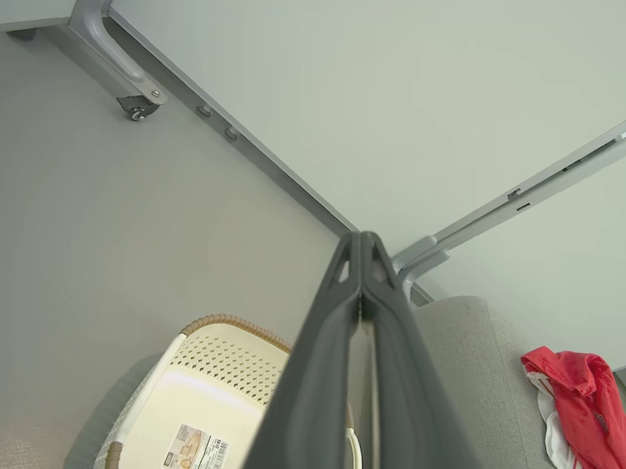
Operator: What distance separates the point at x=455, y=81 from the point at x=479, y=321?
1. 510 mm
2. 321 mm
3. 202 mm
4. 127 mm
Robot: 1.
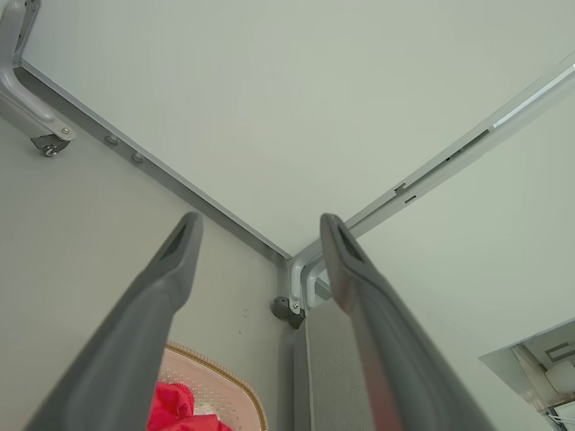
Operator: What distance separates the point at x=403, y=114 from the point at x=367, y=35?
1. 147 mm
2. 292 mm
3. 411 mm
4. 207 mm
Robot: 4.
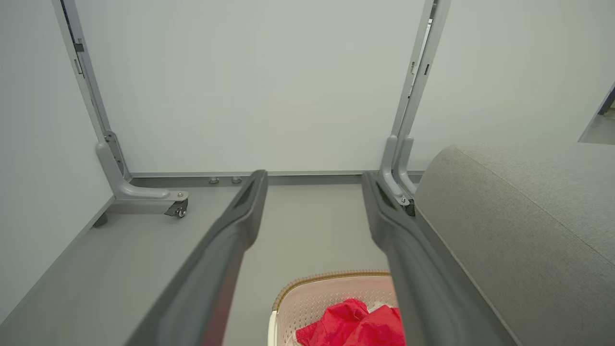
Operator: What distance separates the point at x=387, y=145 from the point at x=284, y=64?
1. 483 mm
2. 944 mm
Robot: 1.
